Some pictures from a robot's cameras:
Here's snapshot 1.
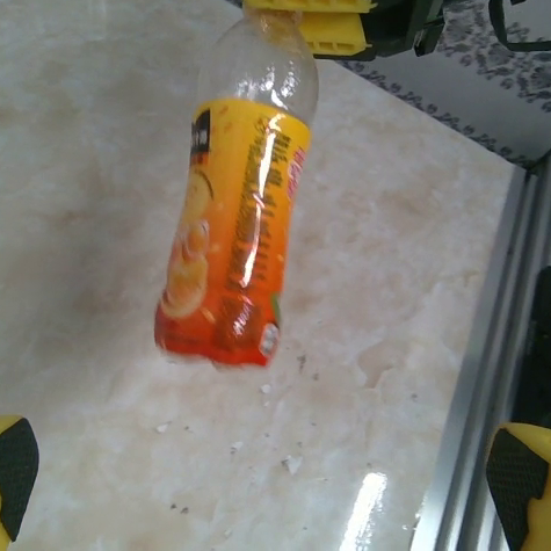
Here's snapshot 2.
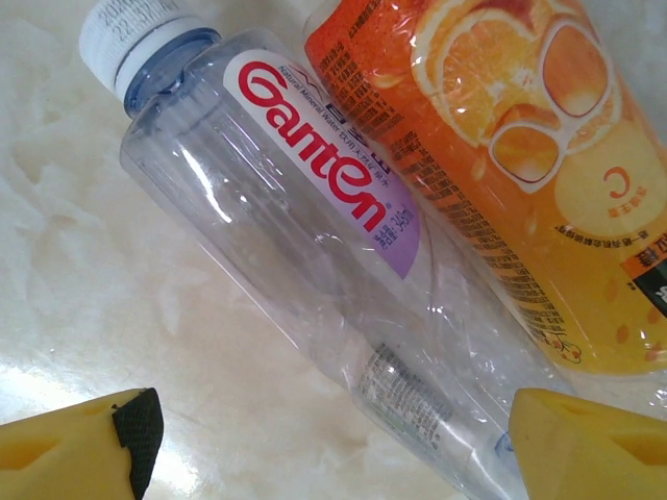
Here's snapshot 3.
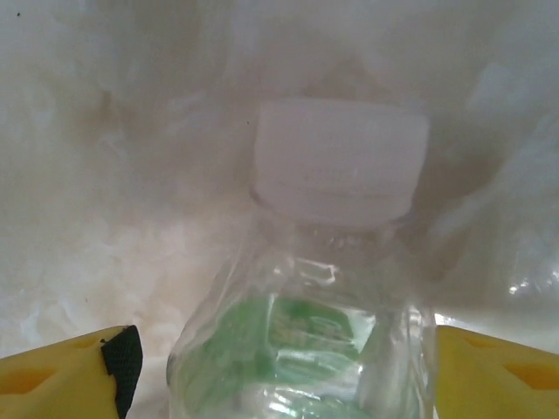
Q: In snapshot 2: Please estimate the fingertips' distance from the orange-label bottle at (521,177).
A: 6.9 cm.
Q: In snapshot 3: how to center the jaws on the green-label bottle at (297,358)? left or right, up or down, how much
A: Right 0.5 cm; down 1.6 cm.
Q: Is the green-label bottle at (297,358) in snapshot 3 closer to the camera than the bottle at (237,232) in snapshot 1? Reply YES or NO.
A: YES.
